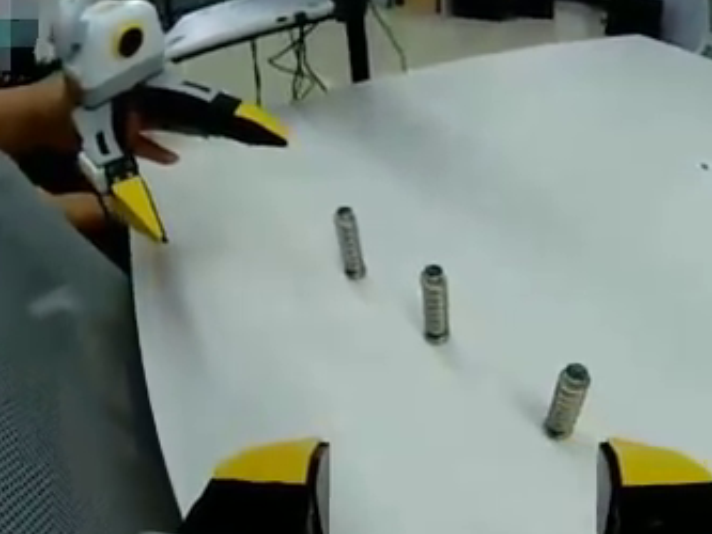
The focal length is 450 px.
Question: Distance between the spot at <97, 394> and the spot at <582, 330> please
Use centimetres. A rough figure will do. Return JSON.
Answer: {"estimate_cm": 35}

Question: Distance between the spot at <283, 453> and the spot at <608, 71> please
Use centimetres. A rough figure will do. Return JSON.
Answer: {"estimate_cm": 85}

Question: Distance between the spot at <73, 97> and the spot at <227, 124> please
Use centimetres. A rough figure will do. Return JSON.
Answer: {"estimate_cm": 12}

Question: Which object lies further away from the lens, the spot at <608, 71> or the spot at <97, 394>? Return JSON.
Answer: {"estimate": "spot at <608, 71>"}

